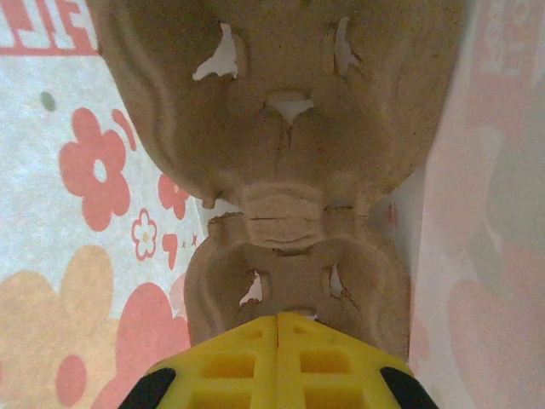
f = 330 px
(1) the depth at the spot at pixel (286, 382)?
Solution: 0.059 m
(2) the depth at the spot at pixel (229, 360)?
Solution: 0.070 m
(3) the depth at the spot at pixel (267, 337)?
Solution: 0.075 m
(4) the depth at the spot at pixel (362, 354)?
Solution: 0.067 m
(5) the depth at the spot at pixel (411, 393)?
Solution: 0.055 m
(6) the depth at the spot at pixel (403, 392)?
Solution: 0.055 m
